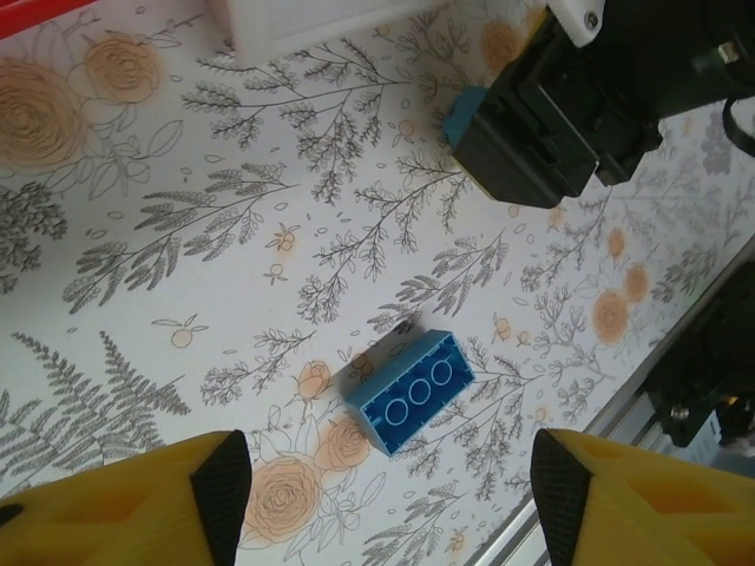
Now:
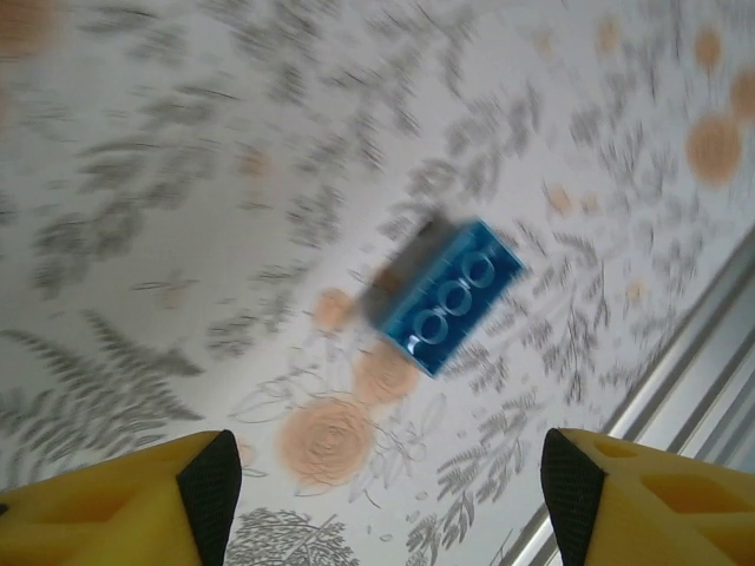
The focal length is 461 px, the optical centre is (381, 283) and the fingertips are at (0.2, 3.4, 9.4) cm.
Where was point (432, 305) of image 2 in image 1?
[400, 392]
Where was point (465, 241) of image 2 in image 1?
[436, 346]
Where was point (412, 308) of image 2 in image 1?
[384, 391]
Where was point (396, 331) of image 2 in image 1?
[368, 409]
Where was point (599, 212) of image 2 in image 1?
[528, 346]
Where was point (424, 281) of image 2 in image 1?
[401, 372]
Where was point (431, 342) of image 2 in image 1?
[392, 424]
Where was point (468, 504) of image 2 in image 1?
out of view
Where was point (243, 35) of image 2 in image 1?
[304, 139]
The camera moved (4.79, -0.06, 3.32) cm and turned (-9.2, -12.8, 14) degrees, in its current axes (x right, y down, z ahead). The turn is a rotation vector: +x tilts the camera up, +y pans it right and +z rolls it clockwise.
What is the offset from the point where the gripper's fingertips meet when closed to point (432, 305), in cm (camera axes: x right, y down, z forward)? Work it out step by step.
Match in image 1: (400, 392)
Lens distortion: small
Without the rotation = (400, 392) rotated by (9.2, 12.8, -14) degrees = (521, 299)
Shift in x = 521 − 432 = 89 px
Pixels from centre = 521 − 381 = 140 px
Depth = (focal length × move right − pixels from centre × move ahead) / shift = (461 × 4.79 − 140 × 3.32) / 89 = (2208.19 − 464.8) / 89 = 1743.39 / 89 = 19.6 cm
Right of the camera = (x − centre x) × depth / focal length = (432 − 381) × 19.6 / 461 = 2.2 cm
Down from the camera = (y − centre y) × depth / focal length = (305 − 283) × 19.6 / 461 = 0.9 cm
From the fingertips = (right, down, depth) − fingertips = (2.2, 0.9, 19.6) − (0.2, 3.4, 9.4) = (2.0, -2.5, 10.2) cm
If I closed now, would that point be between the fingertips? no
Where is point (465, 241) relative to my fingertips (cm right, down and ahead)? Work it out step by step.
Match in image 1: (436, 346)
Lens distortion: small
Without the rotation = (436, 346) rotated by (9.2, 12.8, -14) degrees = (549, 245)
Shift in x = 549 − 465 = 84 px
Pixels from centre = 549 − 381 = 168 px
Depth = (focal length × move right − pixels from centre × move ahead) / shift = (461 × 4.79 − 168 × 3.32) / 84 = (2208.19 − 557.76) / 84 = 1650.43 / 84 = 19.6 cm
Right of the camera = (x − centre x) × depth / focal length = (465 − 381) × 19.6 / 461 = 3.6 cm
Down from the camera = (y − centre y) × depth / focal length = (241 − 283) × 19.6 / 461 = -1.8 cm
From the fingertips = (right, down, depth) − fingertips = (3.6, -1.8, 19.6) − (0.2, 3.4, 9.4) = (3.4, -5.2, 10.2) cm
If I closed now, would that point be between the fingertips? no
